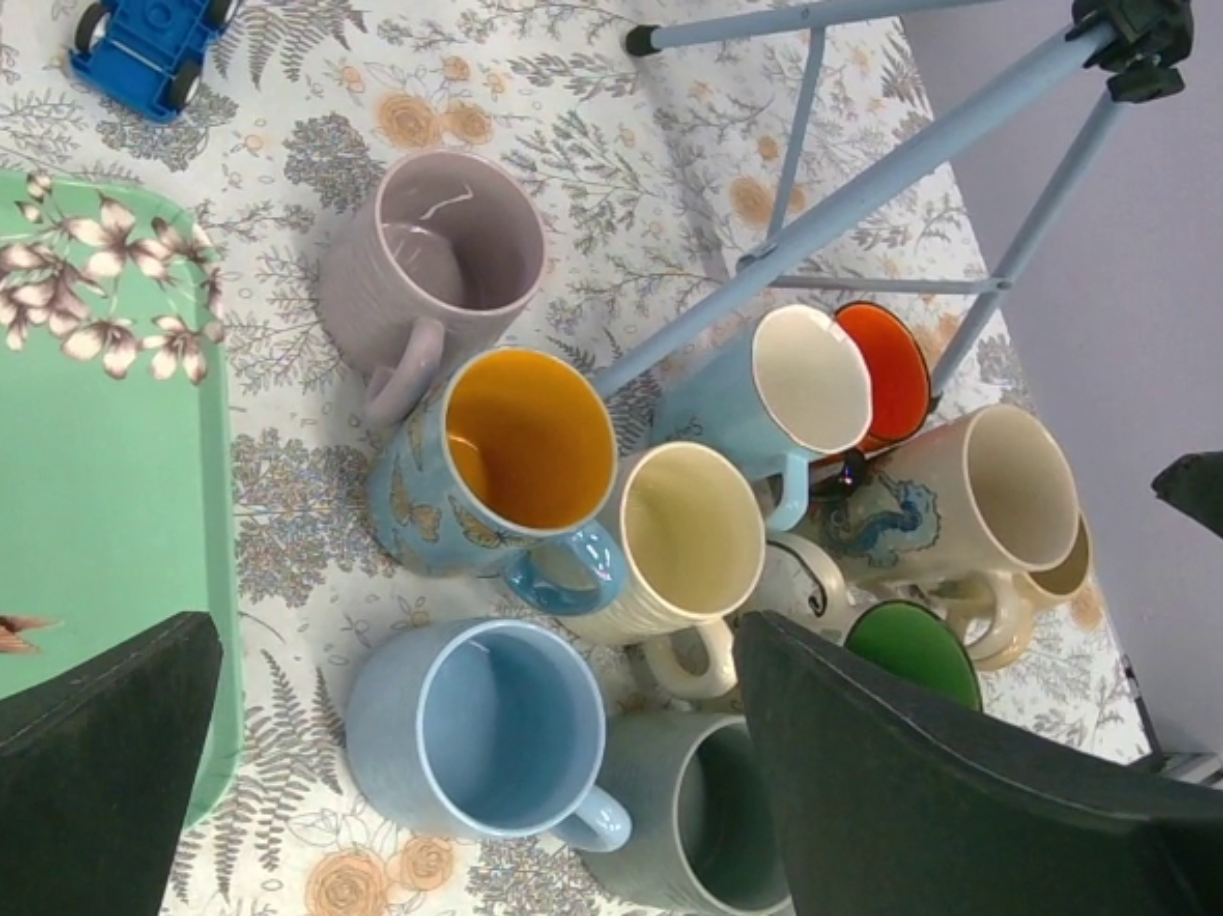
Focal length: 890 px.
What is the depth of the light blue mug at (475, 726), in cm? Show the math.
True size ≈ 12.2 cm
Edges: (346, 714), (606, 740)
Apparent size = √((606 - 346)² + (740 - 714)²) = 261 px
Distance from the camera = focal length · true size / apparent size = 890 · 12.2 / 261 = 41.6 cm
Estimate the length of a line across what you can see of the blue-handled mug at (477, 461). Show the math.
True size ≈ 9.8 cm
Edges: (394, 436), (604, 501)
Apparent size = √((604 - 394)² + (501 - 436)²) = 220 px
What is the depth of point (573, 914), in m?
0.460
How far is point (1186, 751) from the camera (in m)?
0.741
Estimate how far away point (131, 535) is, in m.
0.408
